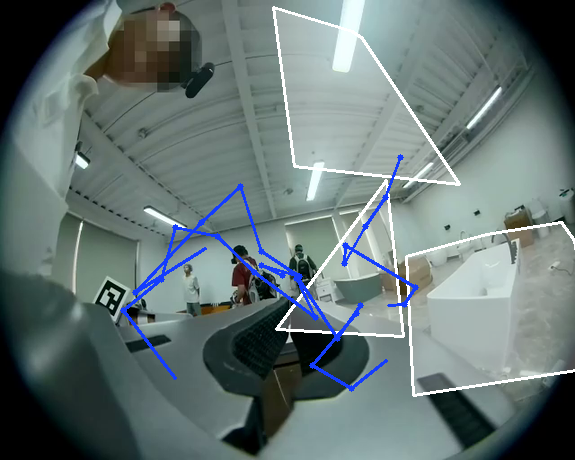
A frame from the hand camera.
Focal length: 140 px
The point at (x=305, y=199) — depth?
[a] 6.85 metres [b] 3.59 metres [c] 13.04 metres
b
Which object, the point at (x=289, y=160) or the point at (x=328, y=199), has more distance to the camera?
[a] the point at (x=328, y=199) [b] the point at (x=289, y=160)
a
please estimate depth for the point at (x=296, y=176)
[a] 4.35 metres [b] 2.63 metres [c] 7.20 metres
b
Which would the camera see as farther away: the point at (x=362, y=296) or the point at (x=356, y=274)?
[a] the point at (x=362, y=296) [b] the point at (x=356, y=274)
b
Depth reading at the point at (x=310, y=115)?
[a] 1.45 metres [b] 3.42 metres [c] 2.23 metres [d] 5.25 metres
a
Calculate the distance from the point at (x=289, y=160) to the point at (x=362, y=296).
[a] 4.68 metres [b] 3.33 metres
b
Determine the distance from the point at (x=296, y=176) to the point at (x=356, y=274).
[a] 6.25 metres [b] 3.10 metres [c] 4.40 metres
b
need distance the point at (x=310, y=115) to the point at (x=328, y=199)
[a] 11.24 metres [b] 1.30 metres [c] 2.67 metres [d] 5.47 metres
c
